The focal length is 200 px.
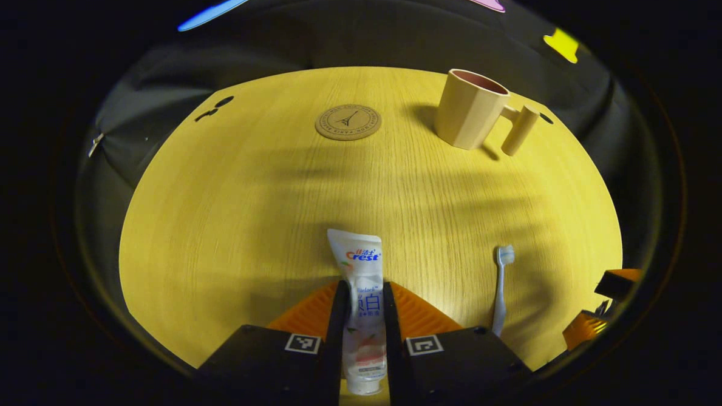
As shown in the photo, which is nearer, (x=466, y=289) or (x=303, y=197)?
(x=466, y=289)

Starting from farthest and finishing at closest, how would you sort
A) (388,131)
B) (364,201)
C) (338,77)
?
(338,77) > (388,131) > (364,201)

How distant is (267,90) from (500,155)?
0.468 meters

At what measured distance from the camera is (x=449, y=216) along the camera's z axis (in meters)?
0.174

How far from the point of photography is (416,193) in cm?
18.6

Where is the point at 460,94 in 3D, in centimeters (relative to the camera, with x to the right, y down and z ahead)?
(10.3, -13.0, 15.5)

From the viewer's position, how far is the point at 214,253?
0.503ft

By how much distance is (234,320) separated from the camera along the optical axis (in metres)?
0.120

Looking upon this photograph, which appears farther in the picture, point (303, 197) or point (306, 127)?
point (306, 127)

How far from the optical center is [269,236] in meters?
0.164

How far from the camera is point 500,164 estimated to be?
0.692 feet

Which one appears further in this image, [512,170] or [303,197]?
[512,170]

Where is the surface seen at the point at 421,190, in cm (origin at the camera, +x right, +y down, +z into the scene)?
(6.1, -1.5, 18.8)

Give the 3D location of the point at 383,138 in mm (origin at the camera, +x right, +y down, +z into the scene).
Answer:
(27, -91, 227)

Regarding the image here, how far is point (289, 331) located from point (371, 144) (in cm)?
21.8

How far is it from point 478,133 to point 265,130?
288mm

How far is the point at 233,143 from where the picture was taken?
234mm

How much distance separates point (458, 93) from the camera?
156 millimetres

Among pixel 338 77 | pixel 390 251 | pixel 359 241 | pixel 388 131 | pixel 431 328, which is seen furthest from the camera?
pixel 338 77

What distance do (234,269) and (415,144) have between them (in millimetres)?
252

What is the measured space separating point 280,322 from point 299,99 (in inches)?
14.09

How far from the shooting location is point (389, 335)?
7.3 centimetres

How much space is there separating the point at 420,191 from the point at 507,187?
0.408 ft
